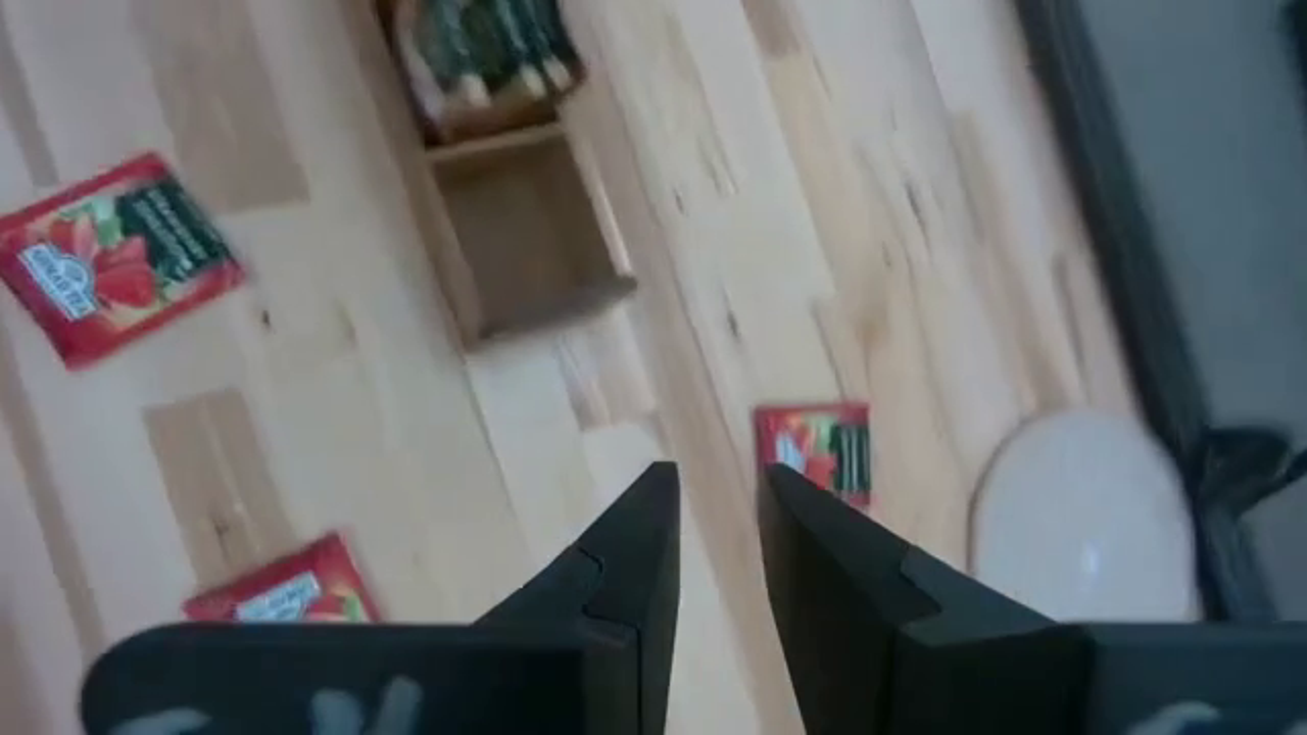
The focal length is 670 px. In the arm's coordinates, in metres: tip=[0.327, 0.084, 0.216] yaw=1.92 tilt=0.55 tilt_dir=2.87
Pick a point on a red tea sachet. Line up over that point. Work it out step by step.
Red tea sachet: at (115, 256)
Where the gripper would land: (520, 443)
Gap right in the image ≈ -0.169 m
Gap up in the image ≈ 0.079 m
Image right, in the arm's axes = (cos(yaw), sin(yaw)) = (cos(1.92), sin(1.92)) = (-0.342, 0.940)
Image up, in the arm's axes = (-sin(yaw), cos(yaw)) = (-0.940, -0.342)
Move = gap right · image right + gap up · image up = -0.169 · (-0.342, 0.940) + 0.079 · (-0.940, -0.342) = (-0.016, -0.186) m
Target = tip + move = (0.327, 0.084) + (-0.016, -0.186) = (0.311, -0.102) m
Length of the move = √((-0.016)² + (-0.186)²) = 0.187 m
Lined up before the move (within 0.02 m)? 0.187 ≥ 0.02, so no
